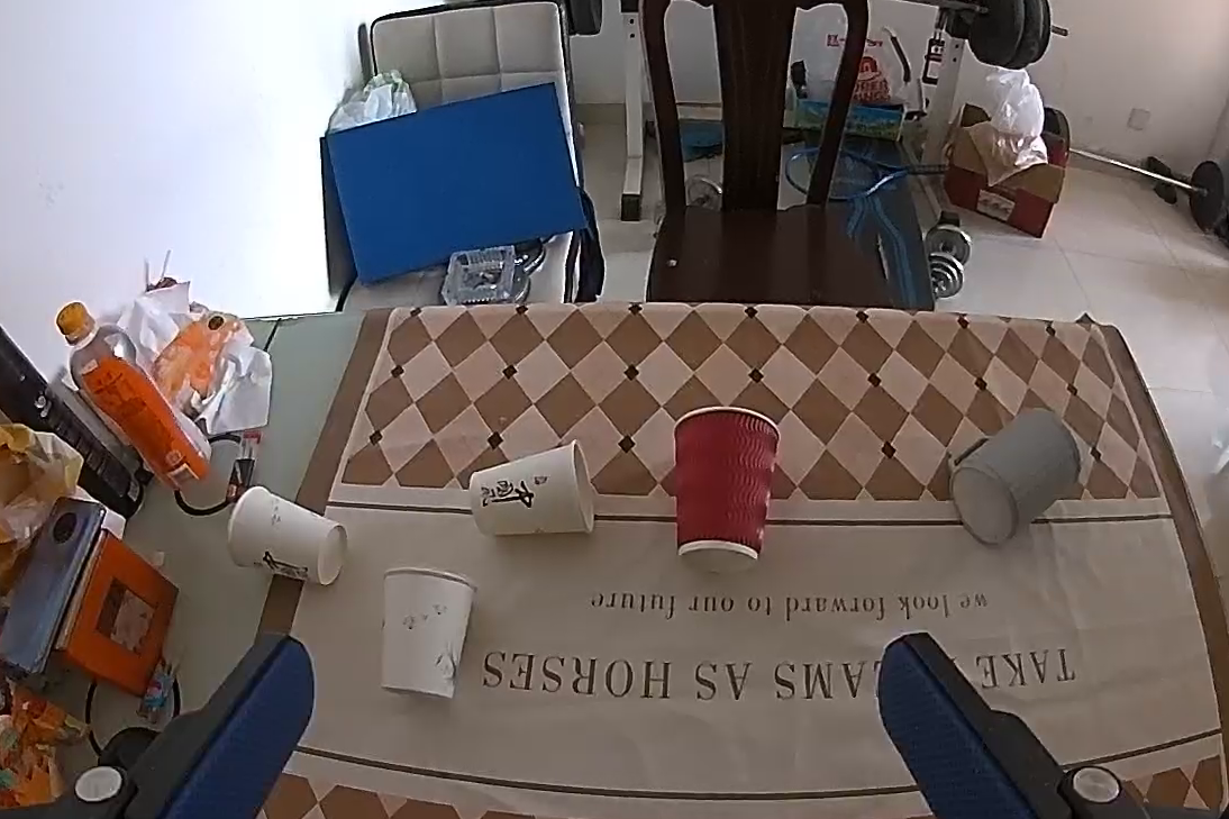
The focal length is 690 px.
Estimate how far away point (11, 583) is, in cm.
43.8
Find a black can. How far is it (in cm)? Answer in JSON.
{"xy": [46, 409], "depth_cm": 48.3}
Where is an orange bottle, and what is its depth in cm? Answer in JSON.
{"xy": [130, 392], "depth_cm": 51.7}
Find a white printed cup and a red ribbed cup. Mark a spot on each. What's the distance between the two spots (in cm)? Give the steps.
White printed cup: at (531, 488), depth ~ 52.9 cm
Red ribbed cup: at (726, 488), depth ~ 50.6 cm
Gap across the image ~ 14.6 cm
Depth gap = 52.9 - 50.6 = 2.3 cm
Total distance = sqrt(gap across the image**2 + depth gap**2) = sqrt(14.6**2 + 2.3**2) = 14.8 cm
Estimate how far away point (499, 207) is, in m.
1.205
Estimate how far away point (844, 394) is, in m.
0.632
